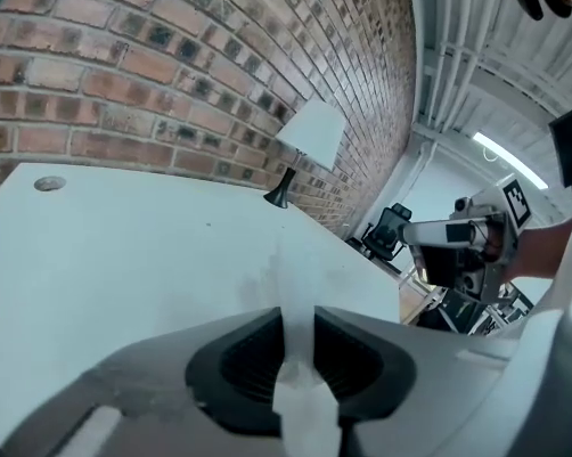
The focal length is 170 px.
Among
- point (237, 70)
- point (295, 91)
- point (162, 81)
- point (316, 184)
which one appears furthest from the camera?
point (316, 184)

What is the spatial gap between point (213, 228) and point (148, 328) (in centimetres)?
20.0

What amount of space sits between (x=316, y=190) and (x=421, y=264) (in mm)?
897

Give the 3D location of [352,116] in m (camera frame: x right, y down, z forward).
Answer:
(0.377, -0.637, 0.835)

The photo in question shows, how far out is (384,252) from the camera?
239.4 cm

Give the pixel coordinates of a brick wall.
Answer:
(148, 48)

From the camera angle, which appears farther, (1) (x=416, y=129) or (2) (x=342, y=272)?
(1) (x=416, y=129)

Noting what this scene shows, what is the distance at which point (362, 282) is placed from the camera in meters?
0.392

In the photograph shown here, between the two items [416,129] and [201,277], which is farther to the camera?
[416,129]

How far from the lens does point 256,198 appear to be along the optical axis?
55.7cm

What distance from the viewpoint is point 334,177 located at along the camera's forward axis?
113.3cm

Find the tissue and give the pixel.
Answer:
[299,343]

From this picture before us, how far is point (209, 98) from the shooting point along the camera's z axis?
340 millimetres

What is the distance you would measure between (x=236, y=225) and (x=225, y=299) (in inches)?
7.26

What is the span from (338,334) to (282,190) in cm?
55.3

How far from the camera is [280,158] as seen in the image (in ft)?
2.159

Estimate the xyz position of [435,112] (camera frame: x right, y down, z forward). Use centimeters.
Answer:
(236.0, -183.1, 184.9)

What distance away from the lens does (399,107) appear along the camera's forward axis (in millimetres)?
1309

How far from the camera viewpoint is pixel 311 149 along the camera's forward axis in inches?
18.12
